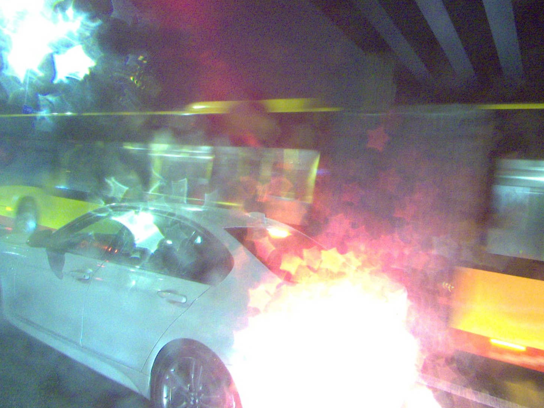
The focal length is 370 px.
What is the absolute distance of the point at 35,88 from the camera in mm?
24601

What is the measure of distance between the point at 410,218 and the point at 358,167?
0.86 metres

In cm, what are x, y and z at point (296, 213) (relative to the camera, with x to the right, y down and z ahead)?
(36, 13, 551)

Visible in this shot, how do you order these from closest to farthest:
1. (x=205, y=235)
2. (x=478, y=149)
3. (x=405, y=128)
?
(x=205, y=235) → (x=478, y=149) → (x=405, y=128)

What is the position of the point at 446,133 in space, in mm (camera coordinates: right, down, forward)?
(1940, -762, 4145)

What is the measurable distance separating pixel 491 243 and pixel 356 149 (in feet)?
5.80

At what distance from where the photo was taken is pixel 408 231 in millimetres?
4187

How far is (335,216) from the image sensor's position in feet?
15.0

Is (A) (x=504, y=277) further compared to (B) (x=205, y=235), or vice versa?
(A) (x=504, y=277)

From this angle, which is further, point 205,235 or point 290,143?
point 290,143

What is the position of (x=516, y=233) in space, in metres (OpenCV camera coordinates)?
(2.41, 0.28, 3.66)

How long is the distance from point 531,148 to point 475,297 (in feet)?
5.10

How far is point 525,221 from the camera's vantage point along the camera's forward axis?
12.1 ft

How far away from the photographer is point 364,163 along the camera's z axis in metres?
4.53

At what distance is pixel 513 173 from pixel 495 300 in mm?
1246

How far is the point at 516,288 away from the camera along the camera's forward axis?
12.0 ft

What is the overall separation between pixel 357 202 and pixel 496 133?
162cm

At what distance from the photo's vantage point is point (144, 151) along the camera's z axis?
9264 millimetres

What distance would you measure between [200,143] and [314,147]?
6.39ft

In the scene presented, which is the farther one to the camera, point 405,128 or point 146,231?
point 405,128

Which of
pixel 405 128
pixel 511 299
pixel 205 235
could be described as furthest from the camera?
pixel 405 128

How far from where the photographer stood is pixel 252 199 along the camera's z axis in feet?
21.0

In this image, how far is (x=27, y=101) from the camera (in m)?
24.5
